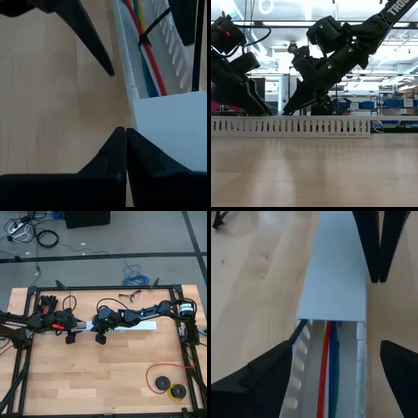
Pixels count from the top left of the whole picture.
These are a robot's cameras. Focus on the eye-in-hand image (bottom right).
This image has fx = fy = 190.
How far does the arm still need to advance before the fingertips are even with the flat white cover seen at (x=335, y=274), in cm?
5 cm

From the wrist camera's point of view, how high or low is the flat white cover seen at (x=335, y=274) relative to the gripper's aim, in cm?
4 cm up

